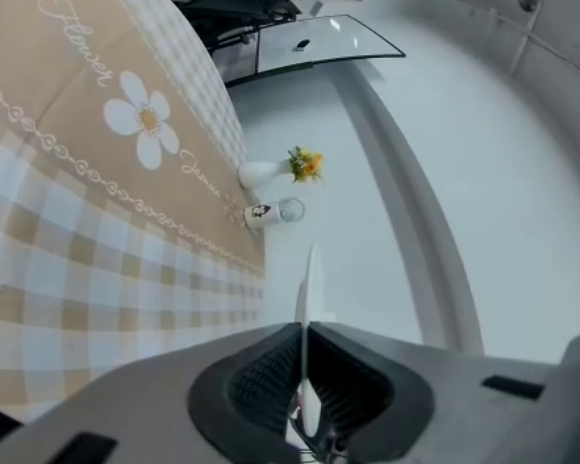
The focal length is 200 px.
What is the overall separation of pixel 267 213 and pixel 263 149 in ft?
1.912

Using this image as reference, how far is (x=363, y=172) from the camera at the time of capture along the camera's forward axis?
91.0 centimetres

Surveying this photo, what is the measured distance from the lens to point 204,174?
467 mm

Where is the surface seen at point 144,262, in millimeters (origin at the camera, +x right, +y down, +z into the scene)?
(-213, 46, 255)

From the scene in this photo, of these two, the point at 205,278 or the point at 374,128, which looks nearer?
the point at 205,278

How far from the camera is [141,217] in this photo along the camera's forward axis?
0.263 metres

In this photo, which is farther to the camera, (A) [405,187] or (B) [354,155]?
(B) [354,155]

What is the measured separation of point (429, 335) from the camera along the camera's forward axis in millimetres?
608

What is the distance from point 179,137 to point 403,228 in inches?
33.39

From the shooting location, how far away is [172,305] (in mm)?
295

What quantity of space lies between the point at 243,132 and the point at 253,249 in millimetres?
859

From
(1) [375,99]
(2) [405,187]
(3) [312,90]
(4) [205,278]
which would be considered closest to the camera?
(4) [205,278]

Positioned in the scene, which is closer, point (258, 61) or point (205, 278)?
point (205, 278)

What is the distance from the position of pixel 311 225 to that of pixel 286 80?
4.236 feet

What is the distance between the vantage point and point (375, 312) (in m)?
0.689

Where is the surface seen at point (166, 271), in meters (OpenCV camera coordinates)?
(-0.202, 0.066, 0.297)

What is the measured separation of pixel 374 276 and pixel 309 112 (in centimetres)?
105.6

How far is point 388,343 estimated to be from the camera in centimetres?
7.6

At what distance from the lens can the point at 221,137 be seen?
1.956 feet

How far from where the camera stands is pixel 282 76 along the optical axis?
1392 mm

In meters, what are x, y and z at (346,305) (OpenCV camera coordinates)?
(0.214, 0.284, 0.720)

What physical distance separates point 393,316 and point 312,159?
2.101ft

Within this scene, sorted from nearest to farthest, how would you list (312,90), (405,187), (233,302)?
(233,302), (405,187), (312,90)
